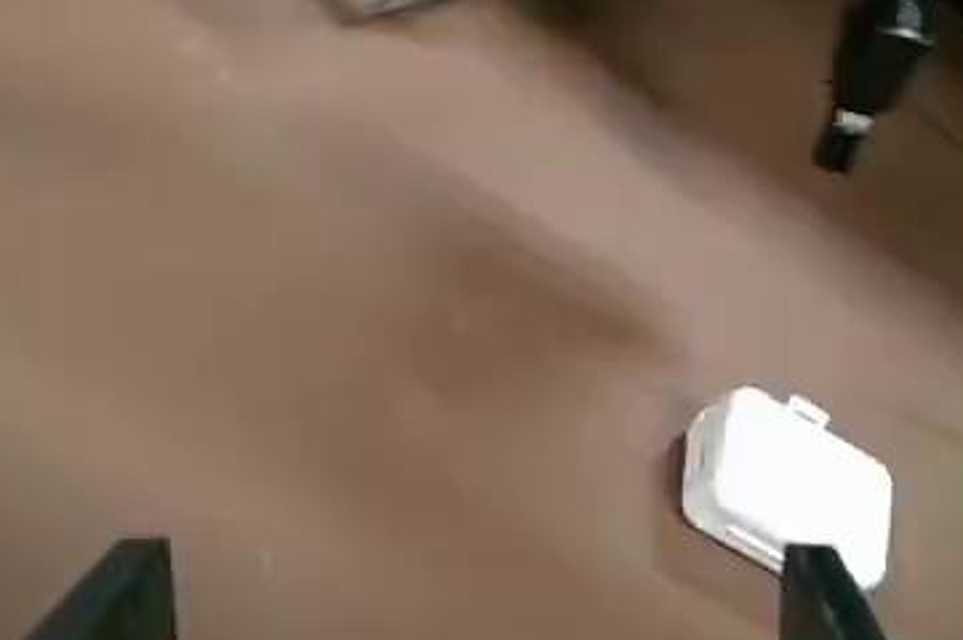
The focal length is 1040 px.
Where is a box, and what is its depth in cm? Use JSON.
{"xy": [788, 489], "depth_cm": 51.9}
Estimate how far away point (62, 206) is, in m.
0.449
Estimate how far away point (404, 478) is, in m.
0.450
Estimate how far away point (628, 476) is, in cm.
52.3
